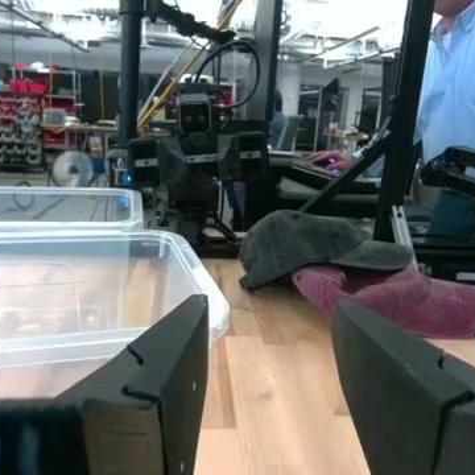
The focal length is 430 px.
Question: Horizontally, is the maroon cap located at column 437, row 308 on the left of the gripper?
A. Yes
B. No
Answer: B

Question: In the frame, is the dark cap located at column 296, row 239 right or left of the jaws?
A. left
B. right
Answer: B

